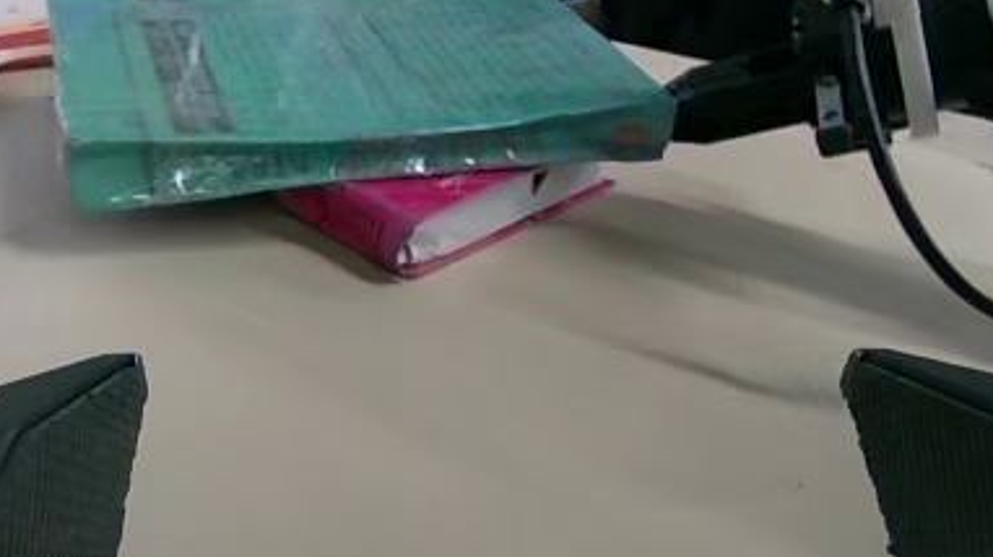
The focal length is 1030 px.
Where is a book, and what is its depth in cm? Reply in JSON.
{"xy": [412, 227], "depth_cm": 36.7}
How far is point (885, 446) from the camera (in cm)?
9.4
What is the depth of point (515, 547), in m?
0.26
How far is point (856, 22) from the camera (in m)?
0.34
